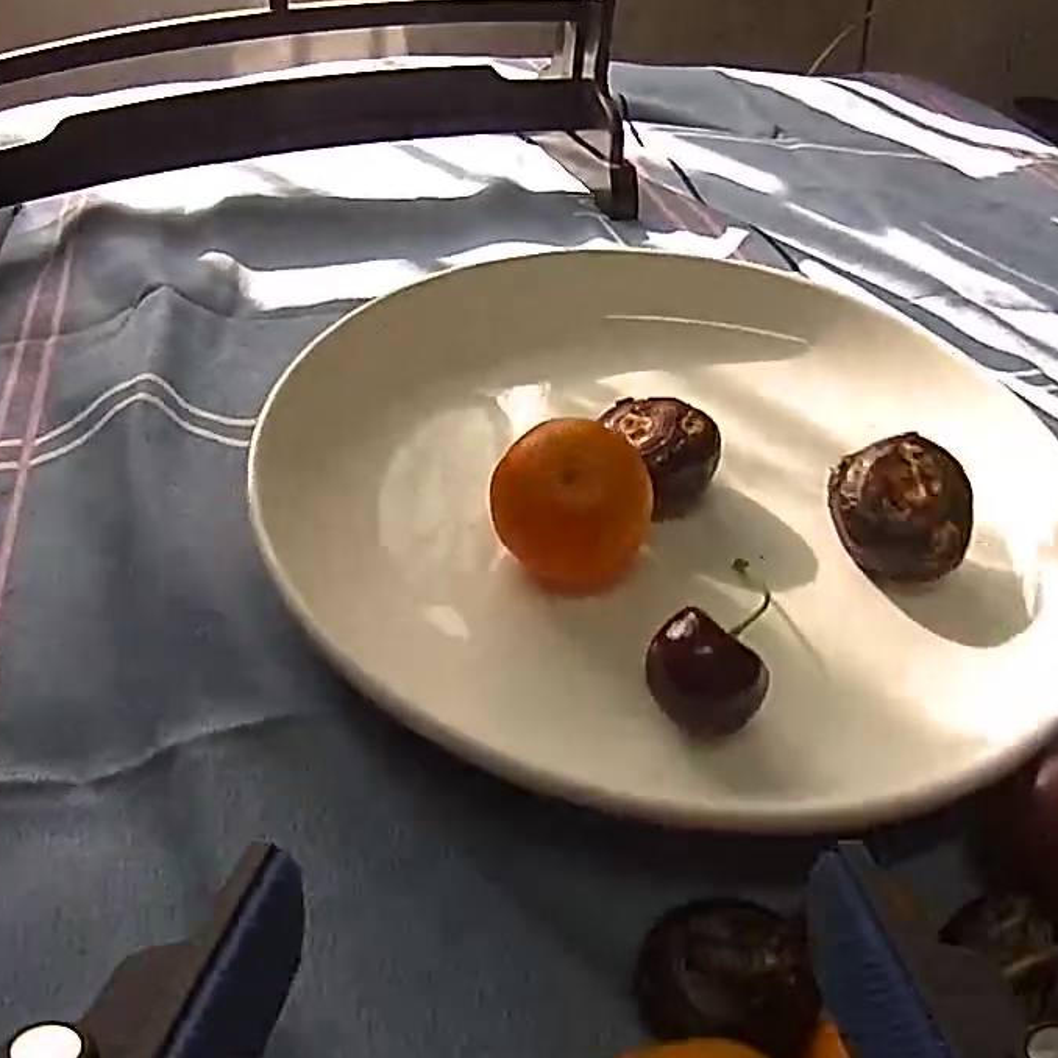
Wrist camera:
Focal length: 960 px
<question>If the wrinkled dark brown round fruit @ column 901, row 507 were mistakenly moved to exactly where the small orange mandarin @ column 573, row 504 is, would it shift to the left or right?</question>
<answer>left</answer>
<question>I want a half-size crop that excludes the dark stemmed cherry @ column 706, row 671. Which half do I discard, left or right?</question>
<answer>right</answer>
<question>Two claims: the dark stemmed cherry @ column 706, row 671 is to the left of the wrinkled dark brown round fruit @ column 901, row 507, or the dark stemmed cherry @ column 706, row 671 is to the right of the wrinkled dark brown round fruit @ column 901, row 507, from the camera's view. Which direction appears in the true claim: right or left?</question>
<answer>left</answer>
